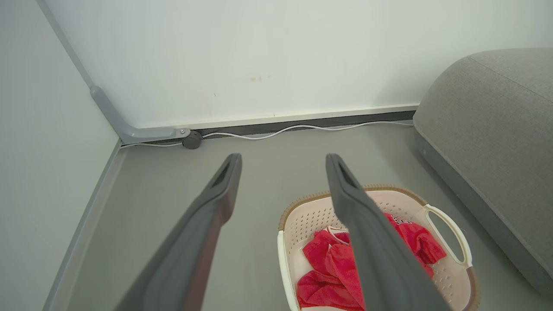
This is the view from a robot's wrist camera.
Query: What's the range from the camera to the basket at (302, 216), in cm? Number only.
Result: 38.2
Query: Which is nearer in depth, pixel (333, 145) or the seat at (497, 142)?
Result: seat at (497, 142)
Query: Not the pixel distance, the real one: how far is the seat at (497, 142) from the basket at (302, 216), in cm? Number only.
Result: 38.0
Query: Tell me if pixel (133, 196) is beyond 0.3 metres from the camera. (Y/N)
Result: Y
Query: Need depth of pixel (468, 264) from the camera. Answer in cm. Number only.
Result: 28.3
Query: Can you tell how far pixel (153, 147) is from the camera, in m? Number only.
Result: 0.623
